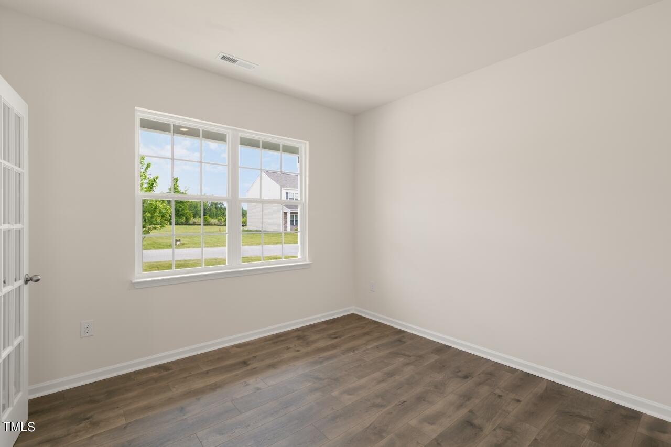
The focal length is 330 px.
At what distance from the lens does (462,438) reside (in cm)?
199

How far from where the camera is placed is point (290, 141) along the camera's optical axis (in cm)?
402

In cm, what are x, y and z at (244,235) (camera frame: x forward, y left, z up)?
(365, 103, -13)

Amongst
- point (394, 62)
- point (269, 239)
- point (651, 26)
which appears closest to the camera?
point (651, 26)

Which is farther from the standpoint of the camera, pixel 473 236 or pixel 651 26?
pixel 473 236

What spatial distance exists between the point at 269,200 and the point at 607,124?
125 inches

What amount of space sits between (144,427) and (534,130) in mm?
3698

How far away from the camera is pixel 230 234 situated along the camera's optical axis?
3504 millimetres

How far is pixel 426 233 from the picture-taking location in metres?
3.71

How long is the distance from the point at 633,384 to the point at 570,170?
5.35 feet

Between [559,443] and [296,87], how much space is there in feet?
12.4

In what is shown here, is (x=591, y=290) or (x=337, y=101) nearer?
(x=591, y=290)

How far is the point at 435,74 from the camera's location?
3.34 m

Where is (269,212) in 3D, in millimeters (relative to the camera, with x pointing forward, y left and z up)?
(3877, 790, 131)

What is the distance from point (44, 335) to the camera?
243cm

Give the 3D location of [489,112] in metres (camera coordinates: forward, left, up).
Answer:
(3.14, -1.49, 1.07)

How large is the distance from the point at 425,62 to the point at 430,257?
200cm

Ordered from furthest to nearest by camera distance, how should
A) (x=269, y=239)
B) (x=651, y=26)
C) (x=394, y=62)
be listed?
(x=269, y=239) → (x=394, y=62) → (x=651, y=26)

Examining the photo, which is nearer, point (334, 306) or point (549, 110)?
point (549, 110)

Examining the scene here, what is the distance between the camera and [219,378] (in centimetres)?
270

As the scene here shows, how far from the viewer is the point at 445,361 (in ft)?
9.98

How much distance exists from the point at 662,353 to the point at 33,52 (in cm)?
497

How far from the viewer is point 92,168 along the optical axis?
264 cm
